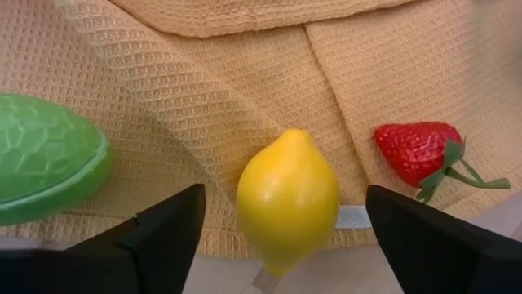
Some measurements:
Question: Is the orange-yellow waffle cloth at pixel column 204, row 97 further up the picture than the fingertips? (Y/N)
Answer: Y

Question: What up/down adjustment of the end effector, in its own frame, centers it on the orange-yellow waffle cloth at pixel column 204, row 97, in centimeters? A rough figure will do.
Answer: up 4 centimeters

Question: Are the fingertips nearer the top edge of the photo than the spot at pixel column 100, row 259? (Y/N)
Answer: Y

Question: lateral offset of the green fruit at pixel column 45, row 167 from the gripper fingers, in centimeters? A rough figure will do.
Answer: left 8 centimeters

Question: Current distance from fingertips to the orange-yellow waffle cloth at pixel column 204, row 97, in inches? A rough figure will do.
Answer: 2 inches

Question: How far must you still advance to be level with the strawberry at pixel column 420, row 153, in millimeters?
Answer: 12 millimeters

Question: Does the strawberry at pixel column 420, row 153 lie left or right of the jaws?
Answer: right

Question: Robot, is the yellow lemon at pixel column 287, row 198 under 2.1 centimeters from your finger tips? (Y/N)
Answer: Y

